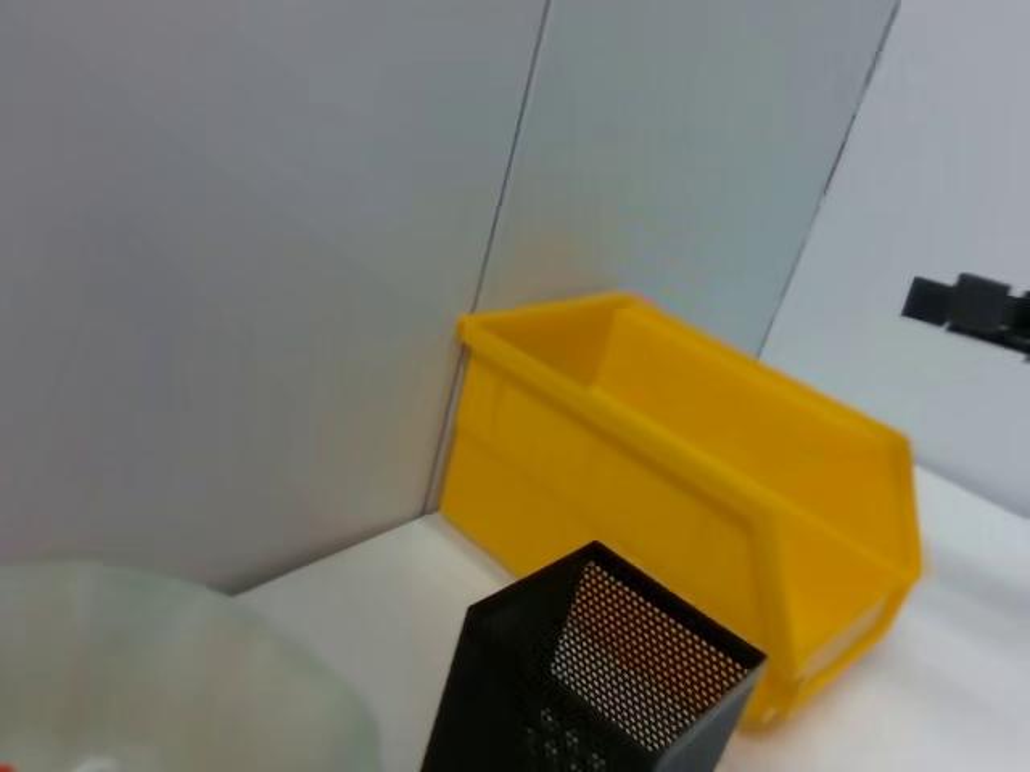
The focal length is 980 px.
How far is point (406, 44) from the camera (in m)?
0.375
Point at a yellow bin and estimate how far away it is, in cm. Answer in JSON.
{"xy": [617, 427], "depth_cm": 42.6}
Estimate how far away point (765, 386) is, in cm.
52.3
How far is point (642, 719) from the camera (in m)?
0.347
